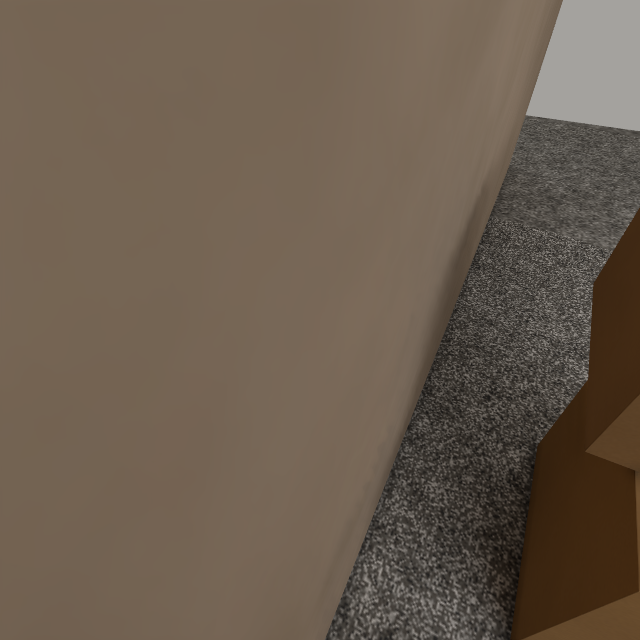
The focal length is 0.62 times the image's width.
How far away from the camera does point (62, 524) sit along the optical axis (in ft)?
0.294

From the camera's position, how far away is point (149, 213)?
84mm

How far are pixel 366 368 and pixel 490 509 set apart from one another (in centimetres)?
103.3

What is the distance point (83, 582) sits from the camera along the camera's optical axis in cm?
10.2

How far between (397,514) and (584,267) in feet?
4.868

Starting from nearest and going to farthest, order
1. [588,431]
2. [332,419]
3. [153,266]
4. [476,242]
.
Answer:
[153,266]
[332,419]
[588,431]
[476,242]

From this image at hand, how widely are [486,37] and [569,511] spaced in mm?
906

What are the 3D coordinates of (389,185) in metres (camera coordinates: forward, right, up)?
(0.241, 0.041, 0.079)

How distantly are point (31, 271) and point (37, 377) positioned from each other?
0.78 inches

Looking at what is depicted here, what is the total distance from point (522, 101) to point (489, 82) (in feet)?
3.933

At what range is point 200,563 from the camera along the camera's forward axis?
0.164 meters

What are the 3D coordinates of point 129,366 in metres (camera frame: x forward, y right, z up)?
(0.093, -0.043, -0.011)

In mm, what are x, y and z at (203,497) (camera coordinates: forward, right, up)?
(148, -42, -64)

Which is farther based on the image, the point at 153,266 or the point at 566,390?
the point at 566,390

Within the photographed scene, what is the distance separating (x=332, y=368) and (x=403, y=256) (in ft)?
0.467

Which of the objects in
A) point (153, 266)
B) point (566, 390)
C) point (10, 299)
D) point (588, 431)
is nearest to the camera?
point (10, 299)

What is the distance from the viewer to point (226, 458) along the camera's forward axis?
155mm

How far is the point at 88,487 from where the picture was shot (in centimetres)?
9.3

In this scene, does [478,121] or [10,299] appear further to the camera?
[478,121]

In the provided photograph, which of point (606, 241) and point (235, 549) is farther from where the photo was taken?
point (606, 241)

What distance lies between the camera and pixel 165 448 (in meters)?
0.116

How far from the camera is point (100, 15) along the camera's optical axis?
0.208 ft

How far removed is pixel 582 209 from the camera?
224.4 cm
